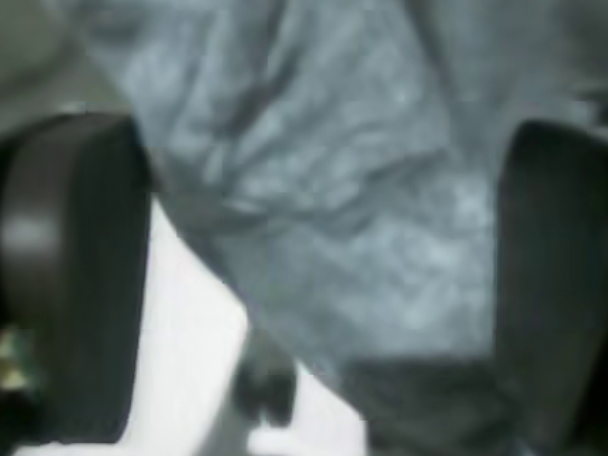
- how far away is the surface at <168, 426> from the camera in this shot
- 26.7 centimetres.
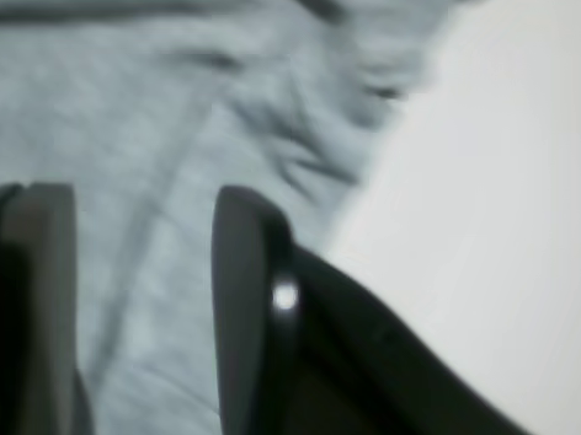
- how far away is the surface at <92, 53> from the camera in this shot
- 22.4 centimetres.
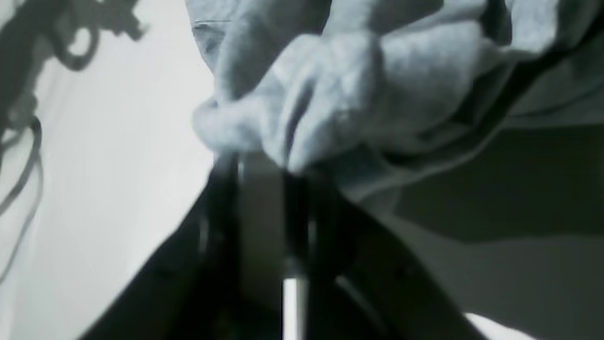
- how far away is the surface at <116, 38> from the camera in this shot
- 44.1 centimetres.
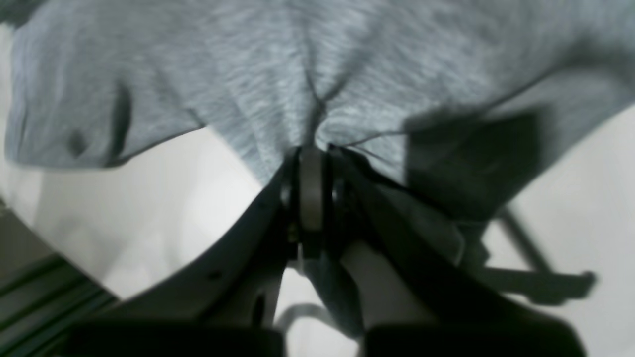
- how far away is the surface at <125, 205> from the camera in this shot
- 18.8 centimetres.
